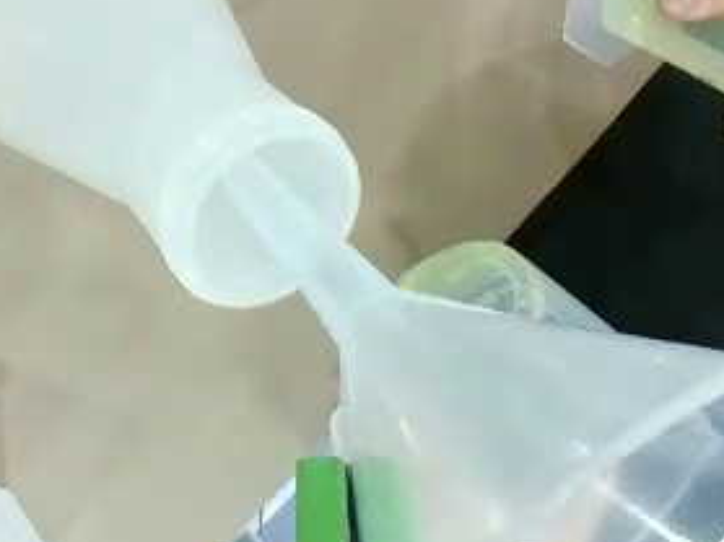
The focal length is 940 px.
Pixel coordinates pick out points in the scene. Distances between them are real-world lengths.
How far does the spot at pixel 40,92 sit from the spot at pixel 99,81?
The segment joining the spot at pixel 99,81 and the spot at pixel 40,92 has a length of 28 mm.
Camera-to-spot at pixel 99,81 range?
In this image, the depth of the spot at pixel 99,81 is roughly 222 mm.
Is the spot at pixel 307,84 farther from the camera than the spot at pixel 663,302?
no
